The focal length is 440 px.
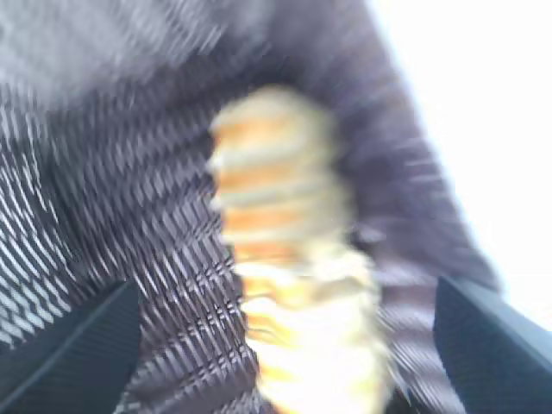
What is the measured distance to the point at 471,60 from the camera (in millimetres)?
239

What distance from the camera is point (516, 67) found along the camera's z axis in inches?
9.45

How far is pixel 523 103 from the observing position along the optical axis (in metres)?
0.24

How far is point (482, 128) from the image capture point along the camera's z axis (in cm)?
24.0

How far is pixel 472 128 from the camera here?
0.790 feet

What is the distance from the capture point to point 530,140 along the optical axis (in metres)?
0.24

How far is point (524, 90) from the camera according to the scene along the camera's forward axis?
0.792 feet

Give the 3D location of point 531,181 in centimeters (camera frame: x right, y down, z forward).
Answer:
(13.8, -0.9, 24.4)

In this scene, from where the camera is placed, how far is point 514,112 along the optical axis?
0.24 metres

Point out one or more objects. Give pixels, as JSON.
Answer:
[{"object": "bread", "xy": [289, 277]}]

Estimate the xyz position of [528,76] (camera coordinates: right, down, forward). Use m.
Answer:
(0.134, -0.065, 0.241)
